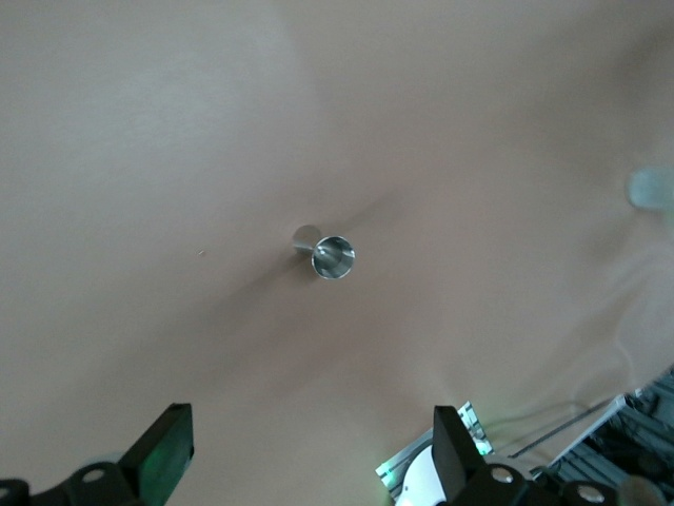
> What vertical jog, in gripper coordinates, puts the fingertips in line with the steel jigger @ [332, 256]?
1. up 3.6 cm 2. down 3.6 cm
1. up 3.6 cm
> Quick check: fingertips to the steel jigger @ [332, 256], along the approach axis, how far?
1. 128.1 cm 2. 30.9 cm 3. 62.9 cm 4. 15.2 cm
2. 30.9 cm
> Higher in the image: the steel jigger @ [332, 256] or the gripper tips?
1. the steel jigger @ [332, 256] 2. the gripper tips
1. the steel jigger @ [332, 256]
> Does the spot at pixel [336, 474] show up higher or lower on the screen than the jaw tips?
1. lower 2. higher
1. lower
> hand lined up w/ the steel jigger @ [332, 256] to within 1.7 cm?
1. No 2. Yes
1. No
